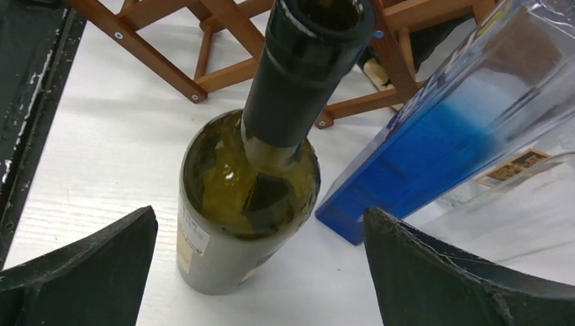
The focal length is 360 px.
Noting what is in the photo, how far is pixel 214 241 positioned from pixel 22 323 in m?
0.120

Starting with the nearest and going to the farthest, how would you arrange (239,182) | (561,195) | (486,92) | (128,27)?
(239,182), (486,92), (561,195), (128,27)

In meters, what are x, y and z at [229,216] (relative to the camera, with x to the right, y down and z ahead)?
(-0.028, 0.025, 0.168)

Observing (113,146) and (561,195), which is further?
(113,146)

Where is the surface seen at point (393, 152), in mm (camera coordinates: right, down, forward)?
(76, -8, 269)

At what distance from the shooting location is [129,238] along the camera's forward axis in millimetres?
115

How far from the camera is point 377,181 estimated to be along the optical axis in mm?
300

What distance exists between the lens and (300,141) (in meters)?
0.141

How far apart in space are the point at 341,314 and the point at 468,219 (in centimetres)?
19.5

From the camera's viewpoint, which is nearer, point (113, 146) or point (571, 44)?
point (571, 44)

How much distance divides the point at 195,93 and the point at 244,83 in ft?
0.241

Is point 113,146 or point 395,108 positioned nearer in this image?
point 113,146

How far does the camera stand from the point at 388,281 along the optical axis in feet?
0.399

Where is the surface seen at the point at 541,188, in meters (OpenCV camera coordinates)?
(0.185, 0.019, 0.276)

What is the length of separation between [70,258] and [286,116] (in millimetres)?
77

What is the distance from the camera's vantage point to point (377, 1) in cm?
30.4

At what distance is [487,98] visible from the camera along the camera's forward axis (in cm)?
20.6

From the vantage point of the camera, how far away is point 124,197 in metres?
0.348

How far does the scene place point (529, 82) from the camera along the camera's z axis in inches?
7.46

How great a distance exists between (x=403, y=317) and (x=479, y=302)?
1.64 inches

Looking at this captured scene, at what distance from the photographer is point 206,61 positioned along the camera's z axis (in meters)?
0.438

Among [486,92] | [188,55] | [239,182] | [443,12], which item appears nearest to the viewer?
[239,182]
